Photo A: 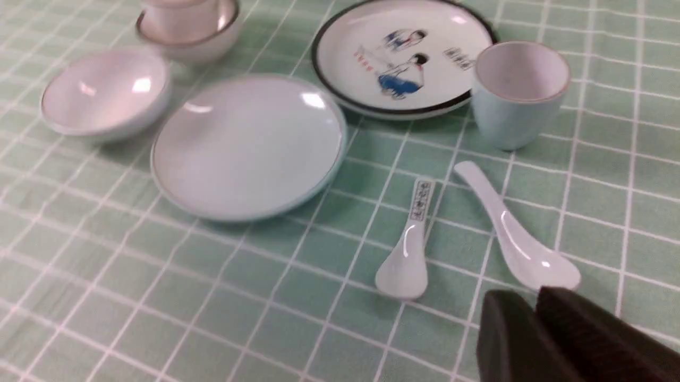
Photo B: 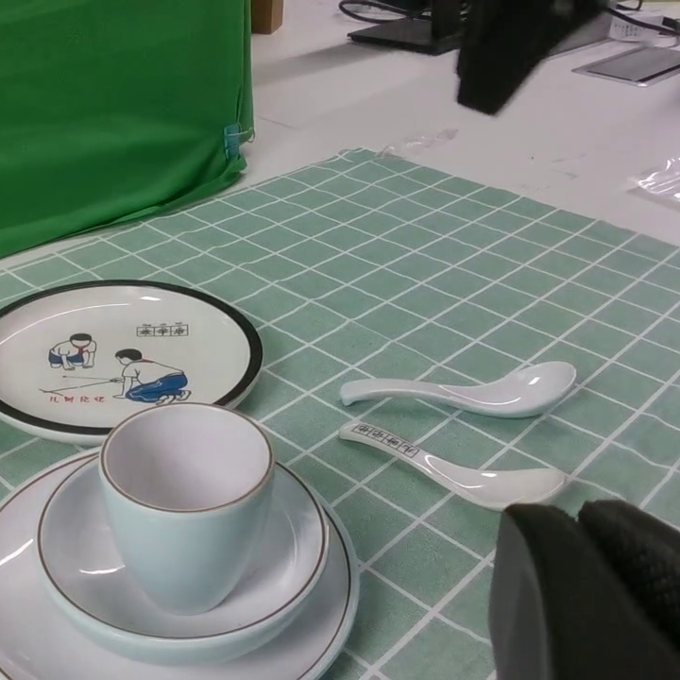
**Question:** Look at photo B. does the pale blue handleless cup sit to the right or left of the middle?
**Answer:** left

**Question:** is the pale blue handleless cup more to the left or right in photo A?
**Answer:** right

